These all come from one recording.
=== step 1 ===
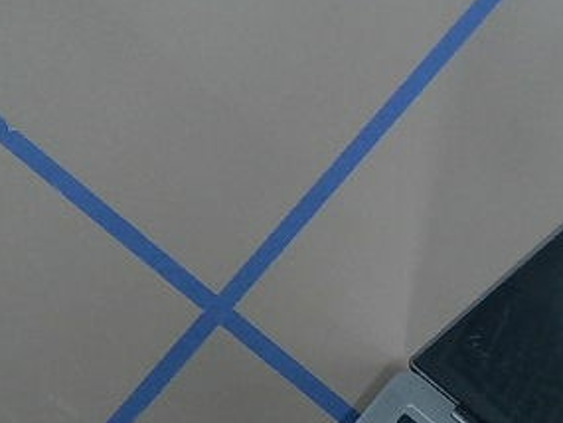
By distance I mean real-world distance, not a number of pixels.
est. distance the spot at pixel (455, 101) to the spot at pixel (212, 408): 20.1 cm
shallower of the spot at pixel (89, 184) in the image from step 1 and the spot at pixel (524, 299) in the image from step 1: the spot at pixel (524, 299) in the image from step 1
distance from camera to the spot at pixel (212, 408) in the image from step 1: 45.3 cm
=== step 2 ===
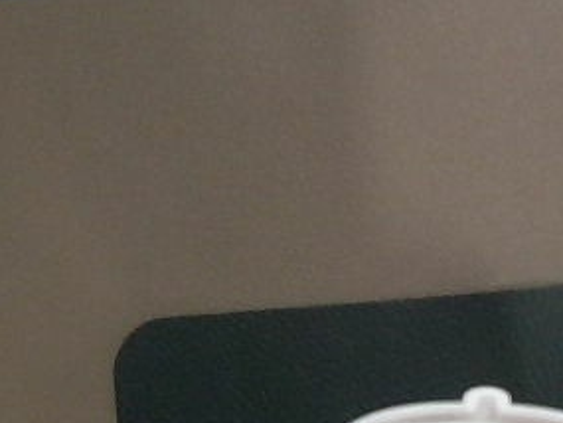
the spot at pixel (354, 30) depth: 18.9 cm
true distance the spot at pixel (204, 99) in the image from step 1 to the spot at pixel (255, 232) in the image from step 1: 7.2 cm
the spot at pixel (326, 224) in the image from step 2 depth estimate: 18.5 cm
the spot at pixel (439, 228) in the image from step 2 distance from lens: 18.0 cm
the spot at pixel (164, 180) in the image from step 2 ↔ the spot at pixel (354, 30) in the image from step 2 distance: 4.9 cm
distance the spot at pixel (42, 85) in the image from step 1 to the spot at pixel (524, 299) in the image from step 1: 26.6 cm
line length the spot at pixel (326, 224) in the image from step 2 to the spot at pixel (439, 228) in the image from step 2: 2.3 cm
